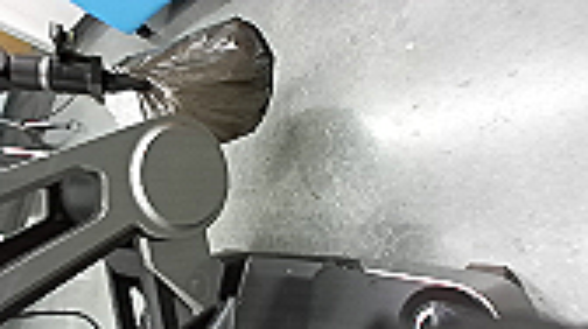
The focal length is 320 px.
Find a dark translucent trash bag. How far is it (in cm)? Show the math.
Location: (208, 75)
Opposite edges: (145, 113), (272, 62)
Size in the image = √((272 − 145)² + (113 − 62)²) = 137 px
Actual size ≈ 27.5 cm
Distance from the camera = focal length × actual size / size in the image = 320 × 27.5 / 137 = 64.2 cm
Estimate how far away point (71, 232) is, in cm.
26.9
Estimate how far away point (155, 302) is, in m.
0.356
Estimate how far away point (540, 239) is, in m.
0.518
